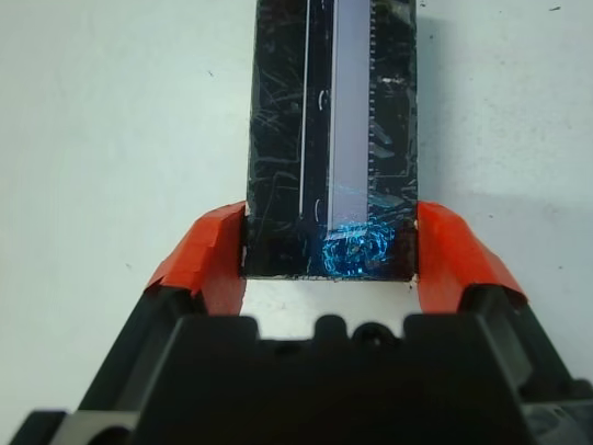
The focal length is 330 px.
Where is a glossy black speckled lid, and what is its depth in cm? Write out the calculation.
Location: (282, 133)
Edges: (250, 124), (417, 124)
Apparent span = 417 - 250 = 167 px
Physical span: about 5.7 cm
Distance from the camera = focal length * physical span / apparent span = 330 * 5.7 / 167 = 11.3 cm
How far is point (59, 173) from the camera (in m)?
0.20
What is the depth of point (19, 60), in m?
0.22
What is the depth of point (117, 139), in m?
0.19
